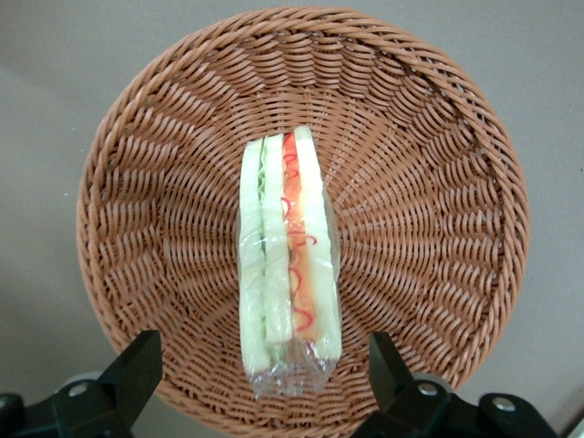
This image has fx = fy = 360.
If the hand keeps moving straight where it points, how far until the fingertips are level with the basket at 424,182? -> Roughly 0.108 m.
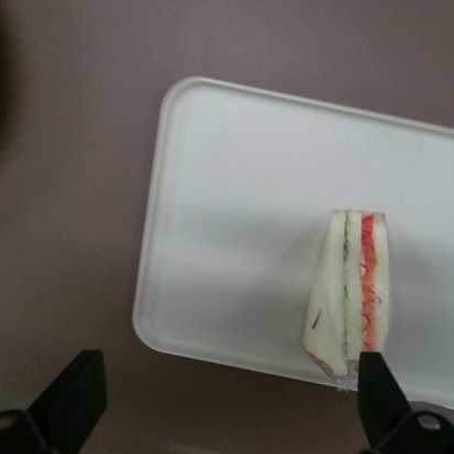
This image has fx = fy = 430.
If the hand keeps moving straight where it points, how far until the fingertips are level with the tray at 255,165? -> Roughly 0.239 m.
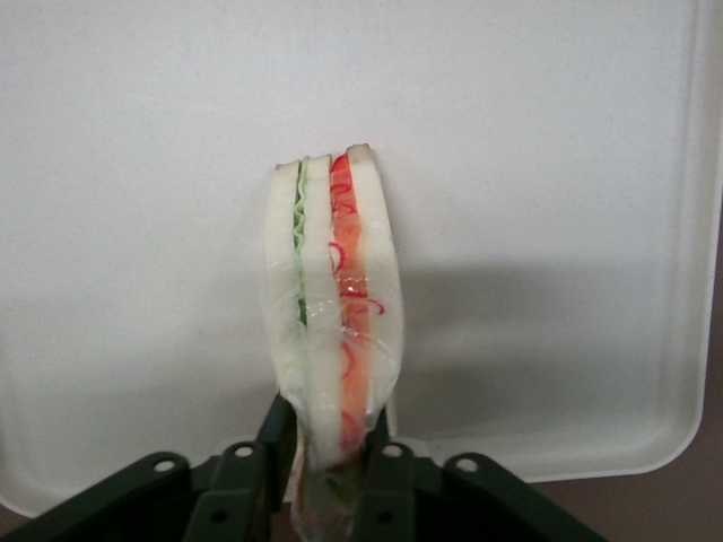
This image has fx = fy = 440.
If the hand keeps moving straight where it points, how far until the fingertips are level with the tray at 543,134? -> Roughly 0.061 m.
